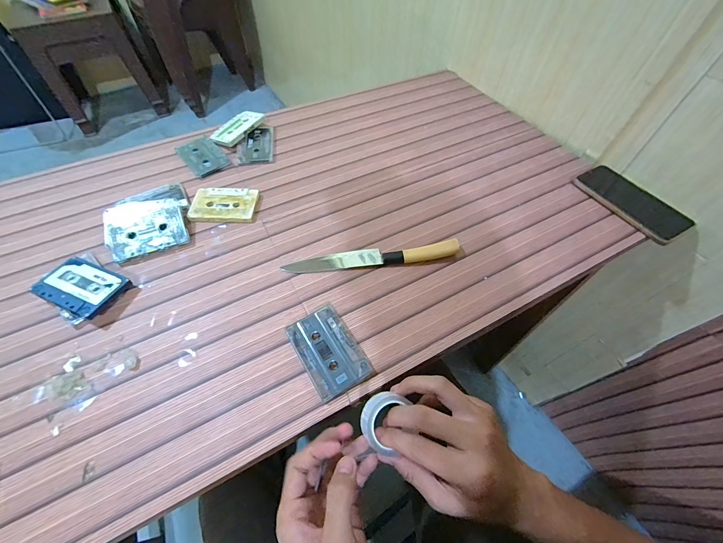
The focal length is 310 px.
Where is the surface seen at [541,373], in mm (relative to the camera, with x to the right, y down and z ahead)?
(532, 301, 919)

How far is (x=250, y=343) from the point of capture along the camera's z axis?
37.5 cm

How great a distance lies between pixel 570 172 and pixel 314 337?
0.528 metres

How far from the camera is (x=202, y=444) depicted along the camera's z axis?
1.035 feet

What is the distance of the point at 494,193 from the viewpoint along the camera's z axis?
0.530 metres

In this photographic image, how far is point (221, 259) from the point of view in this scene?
0.446 metres

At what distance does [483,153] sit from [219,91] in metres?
2.263

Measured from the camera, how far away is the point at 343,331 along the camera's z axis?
37.1cm

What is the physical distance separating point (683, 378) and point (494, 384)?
51.5 cm

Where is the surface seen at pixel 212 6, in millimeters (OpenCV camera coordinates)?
(-905, -1616, 1895)

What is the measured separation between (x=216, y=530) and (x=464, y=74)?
100.6cm

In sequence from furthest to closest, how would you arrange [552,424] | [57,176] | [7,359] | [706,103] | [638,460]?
[552,424] > [638,460] > [57,176] > [706,103] > [7,359]

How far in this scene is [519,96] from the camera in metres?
0.654

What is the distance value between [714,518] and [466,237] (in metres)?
0.861

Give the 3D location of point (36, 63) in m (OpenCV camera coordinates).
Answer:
(-1.745, -1.115, 1.670)

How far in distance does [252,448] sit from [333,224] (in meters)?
0.310

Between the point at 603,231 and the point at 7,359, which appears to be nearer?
the point at 7,359

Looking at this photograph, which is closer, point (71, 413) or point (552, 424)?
point (71, 413)

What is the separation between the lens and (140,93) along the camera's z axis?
191.8 centimetres

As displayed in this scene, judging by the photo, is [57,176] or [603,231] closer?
[603,231]

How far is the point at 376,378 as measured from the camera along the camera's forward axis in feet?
1.137

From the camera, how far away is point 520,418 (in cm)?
100.6

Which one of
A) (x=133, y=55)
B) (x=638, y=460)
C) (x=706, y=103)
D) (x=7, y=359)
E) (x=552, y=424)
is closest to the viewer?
(x=7, y=359)
